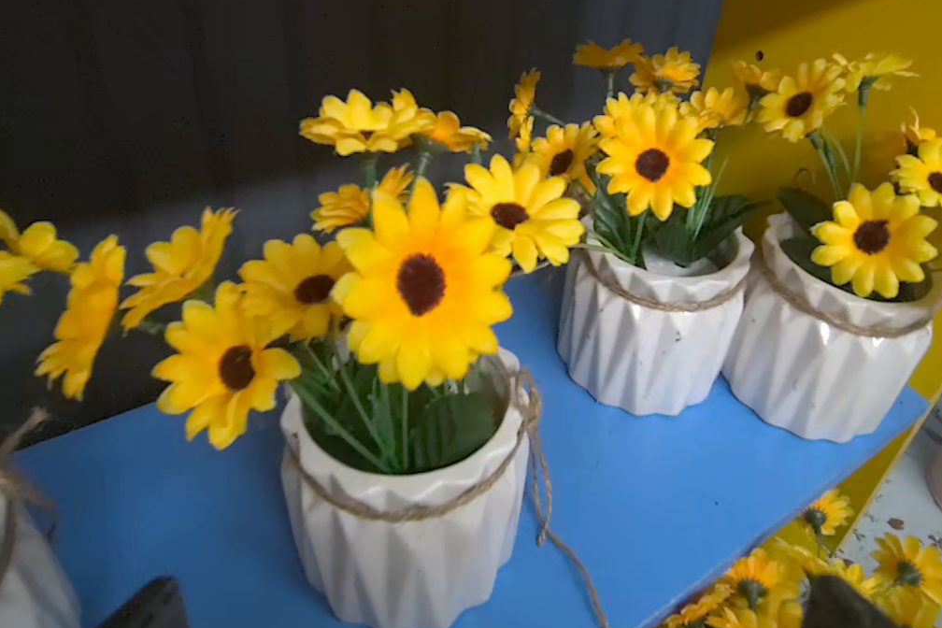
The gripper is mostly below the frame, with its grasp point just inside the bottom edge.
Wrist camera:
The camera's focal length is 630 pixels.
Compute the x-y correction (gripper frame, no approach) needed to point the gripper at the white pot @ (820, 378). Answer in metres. 0.156m right / 0.097m down.
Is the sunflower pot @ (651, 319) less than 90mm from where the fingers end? Nope.
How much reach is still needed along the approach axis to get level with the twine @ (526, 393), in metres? 0.116m.
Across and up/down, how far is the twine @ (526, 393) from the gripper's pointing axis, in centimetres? 1.2cm right / 5.6cm down.
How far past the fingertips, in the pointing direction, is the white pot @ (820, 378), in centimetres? 17.8cm.
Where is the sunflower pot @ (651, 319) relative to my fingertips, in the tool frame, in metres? 0.074m right / 0.071m down / 0.185m forward.
